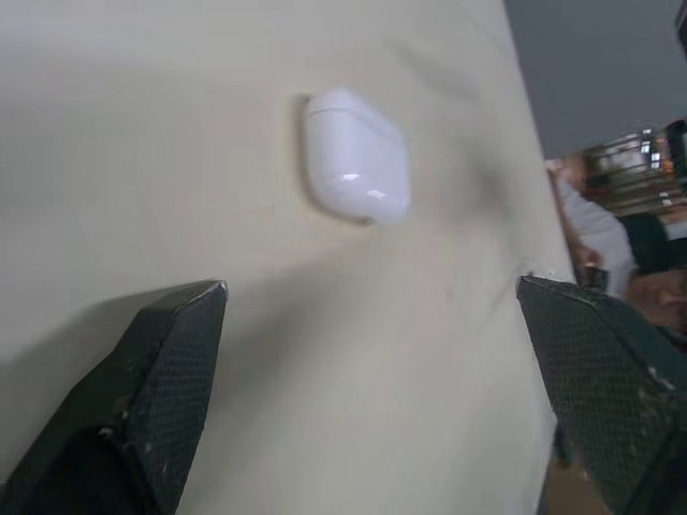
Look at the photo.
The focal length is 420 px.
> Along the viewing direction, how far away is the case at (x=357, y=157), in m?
0.126 meters
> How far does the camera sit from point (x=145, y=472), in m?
0.060 meters
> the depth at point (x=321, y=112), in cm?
12.9 centimeters
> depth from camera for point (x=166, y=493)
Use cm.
6.5 centimeters
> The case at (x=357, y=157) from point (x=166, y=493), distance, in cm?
9.6 centimeters
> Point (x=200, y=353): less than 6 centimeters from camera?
no
